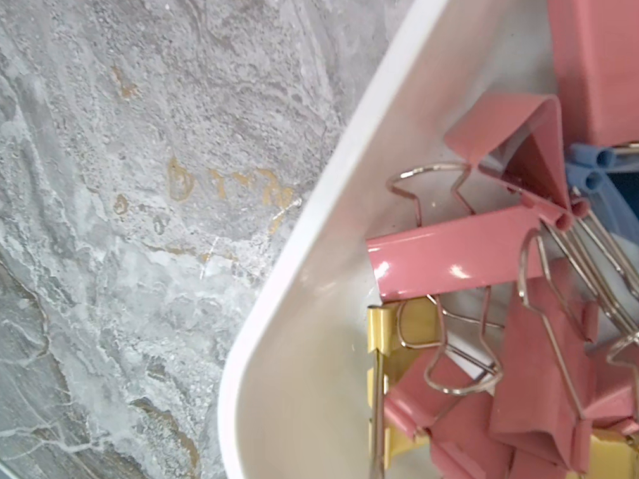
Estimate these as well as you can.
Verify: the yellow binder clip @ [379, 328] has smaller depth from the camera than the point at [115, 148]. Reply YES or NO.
YES
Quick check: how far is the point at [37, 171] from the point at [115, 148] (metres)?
0.047 meters
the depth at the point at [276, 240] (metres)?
0.174 meters
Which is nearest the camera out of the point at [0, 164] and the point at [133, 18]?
the point at [133, 18]
